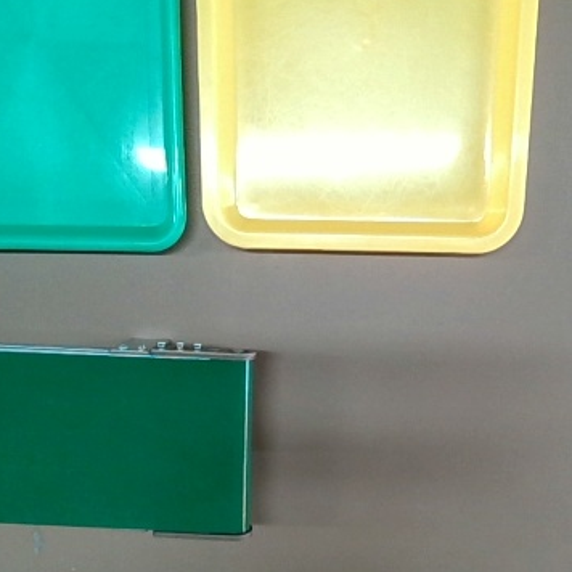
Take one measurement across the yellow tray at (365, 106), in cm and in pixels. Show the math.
Physical span ≈ 26.4 cm
Opposite edges: (201, 118), (529, 118)
Span in pixels = 529 - 201 = 328 px
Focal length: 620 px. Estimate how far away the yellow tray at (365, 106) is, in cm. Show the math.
Depth = focal length * physical span / span in pixels = 620 * 26.4 / 328 = 49.9 cm
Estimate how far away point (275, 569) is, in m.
0.60
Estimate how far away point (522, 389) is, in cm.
56.4
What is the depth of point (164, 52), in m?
0.50
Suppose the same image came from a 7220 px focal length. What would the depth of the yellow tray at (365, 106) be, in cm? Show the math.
Depth = focal length * physical span / span in pixels = 7220 * 26.4 / 328 = 581.1 cm
